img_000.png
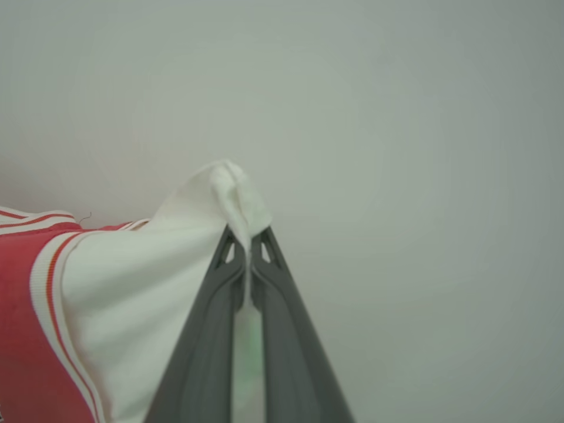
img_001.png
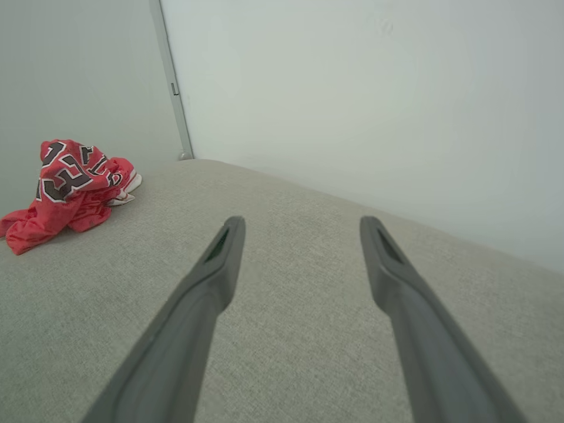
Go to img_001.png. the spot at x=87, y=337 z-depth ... 10.3in.
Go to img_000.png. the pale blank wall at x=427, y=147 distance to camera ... 9.7in.
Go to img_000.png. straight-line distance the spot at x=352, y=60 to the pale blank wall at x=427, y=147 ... 3.6in.
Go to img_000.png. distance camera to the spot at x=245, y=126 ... 8.9in.
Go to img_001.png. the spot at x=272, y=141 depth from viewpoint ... 29.3in.
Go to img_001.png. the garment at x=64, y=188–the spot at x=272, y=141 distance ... 18.8in.
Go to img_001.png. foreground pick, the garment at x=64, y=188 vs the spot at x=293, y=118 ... The garment at x=64, y=188.
